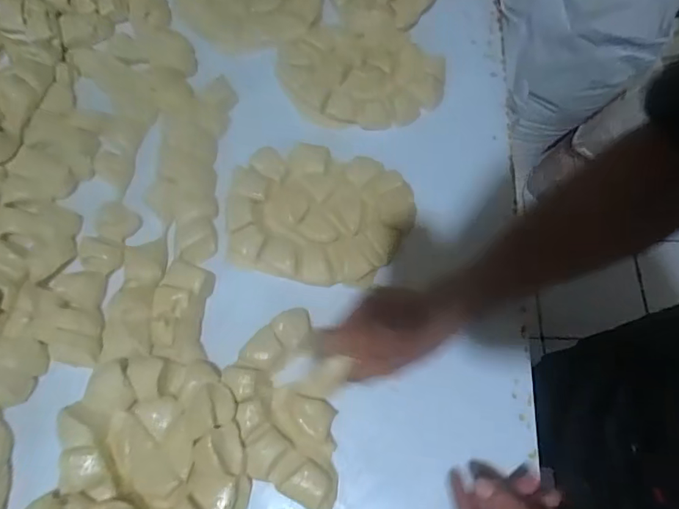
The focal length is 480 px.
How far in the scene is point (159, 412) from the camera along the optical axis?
0.50 meters

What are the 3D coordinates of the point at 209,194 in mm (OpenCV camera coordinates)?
(-164, -76, 611)

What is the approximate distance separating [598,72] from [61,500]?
1.15 meters

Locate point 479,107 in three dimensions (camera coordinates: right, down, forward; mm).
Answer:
(189, -200, 657)

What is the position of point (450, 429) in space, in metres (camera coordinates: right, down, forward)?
(0.120, 0.188, 0.520)

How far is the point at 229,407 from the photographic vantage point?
0.49 meters

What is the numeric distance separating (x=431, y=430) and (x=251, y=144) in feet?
1.72

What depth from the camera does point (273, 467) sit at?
0.48 metres

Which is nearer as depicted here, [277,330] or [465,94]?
[277,330]

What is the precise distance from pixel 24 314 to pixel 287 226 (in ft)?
0.98

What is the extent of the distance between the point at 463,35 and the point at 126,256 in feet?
1.84

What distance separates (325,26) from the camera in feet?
2.27

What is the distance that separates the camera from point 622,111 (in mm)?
1180

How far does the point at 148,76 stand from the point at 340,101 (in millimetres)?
266

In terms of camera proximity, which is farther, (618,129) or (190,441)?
(618,129)

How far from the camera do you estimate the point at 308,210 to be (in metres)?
0.59

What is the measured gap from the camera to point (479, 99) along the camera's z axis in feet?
2.17

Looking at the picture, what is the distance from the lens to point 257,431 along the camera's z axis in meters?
0.49

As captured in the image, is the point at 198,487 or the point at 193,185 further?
the point at 193,185

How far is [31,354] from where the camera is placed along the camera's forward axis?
51.9 cm

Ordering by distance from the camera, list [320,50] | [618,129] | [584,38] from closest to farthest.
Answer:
[320,50], [584,38], [618,129]

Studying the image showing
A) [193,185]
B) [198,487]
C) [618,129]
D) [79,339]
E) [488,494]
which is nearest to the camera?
[488,494]

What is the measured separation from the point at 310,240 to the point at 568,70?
2.519ft
